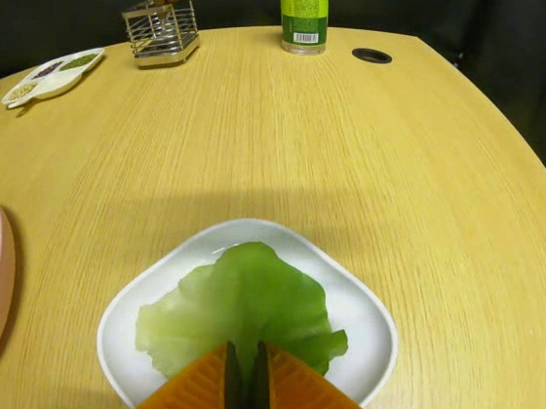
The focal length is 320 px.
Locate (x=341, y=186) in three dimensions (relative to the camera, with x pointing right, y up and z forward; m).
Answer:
(0.051, 0.016, 0.232)

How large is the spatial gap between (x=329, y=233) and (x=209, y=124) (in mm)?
166

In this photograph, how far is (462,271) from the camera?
0.182 meters

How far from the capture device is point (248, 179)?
23.8 centimetres

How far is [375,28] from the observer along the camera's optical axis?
599 millimetres

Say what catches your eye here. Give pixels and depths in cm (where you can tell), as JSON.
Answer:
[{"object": "white tray", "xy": [371, 318], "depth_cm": 15.6}, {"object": "green lettuce leaf", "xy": [243, 304]}, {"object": "wire utensil rack", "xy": [161, 28]}]

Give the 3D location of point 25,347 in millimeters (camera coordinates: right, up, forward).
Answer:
(-163, -106, 143)

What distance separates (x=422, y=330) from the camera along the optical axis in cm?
15.7

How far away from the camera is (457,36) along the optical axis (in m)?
0.601

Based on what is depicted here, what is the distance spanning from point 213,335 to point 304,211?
0.367 feet

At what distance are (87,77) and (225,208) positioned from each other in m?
0.383

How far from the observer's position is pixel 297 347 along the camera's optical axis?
0.143m

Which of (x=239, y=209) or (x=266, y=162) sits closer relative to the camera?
(x=239, y=209)

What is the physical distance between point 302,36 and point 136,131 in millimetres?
258

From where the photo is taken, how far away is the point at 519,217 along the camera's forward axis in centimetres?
20.9

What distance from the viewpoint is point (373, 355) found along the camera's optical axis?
144 mm

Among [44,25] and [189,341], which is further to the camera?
[44,25]
